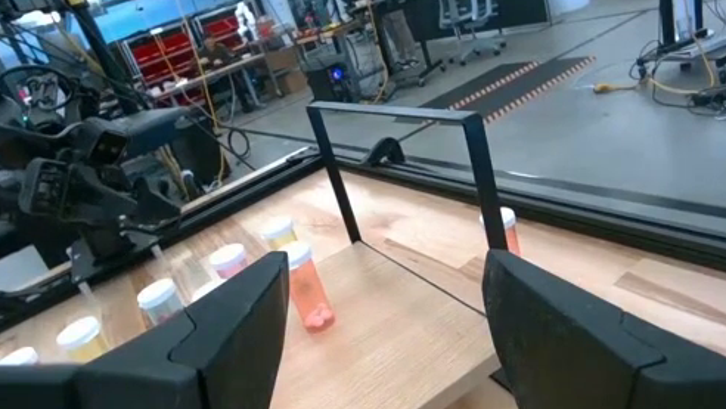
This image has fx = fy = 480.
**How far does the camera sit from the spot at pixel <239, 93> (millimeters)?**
Roughly 4162 mm.

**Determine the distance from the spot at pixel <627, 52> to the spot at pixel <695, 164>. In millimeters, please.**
Best guess: 1520 mm.

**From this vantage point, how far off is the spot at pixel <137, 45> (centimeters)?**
That's 364.2 cm.

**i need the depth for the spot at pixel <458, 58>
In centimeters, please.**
Looks like 420.2 cm.

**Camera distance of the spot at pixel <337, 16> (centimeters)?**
393.2 cm.

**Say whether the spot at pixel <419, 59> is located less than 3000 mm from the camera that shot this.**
No.

